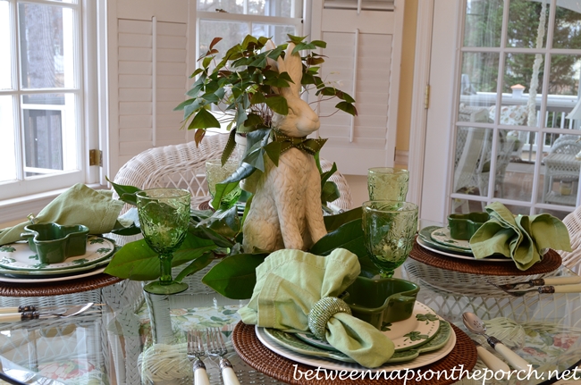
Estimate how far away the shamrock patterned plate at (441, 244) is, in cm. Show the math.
Edges: (418, 232), (469, 244)
Physical size: about 11.6 cm
Apparent size = sqrt((469 - 418)^2 + (244 - 232)^2) = 52 px
Focal length: about 640 px
Depth = focal length * physical size / apparent size = 640 * 11.6 / 52 = 142.8 cm
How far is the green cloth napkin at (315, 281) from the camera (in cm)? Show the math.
Edges: (249, 300), (394, 352)
Physical size: about 22.4 cm
Apparent size = sqrt((394 - 249)^2 + (352 - 300)^2) = 154 px
Depth = focal length * physical size / apparent size = 640 * 22.4 / 154 = 93.1 cm
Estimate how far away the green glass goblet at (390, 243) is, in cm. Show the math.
Edges: (389, 200), (389, 277)
Physical size: about 13.0 cm
Apparent size = 277 - 200 = 77 px
Depth = focal length * physical size / apparent size = 640 * 13.0 / 77 = 108.1 cm
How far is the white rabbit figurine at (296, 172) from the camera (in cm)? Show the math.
Edges: (288, 44), (287, 248)
Physical size: about 38.6 cm
Apparent size = sqrt((288 - 287)^2 + (248 - 44)^2) = 204 px
Depth = focal length * physical size / apparent size = 640 * 38.6 / 204 = 121.1 cm
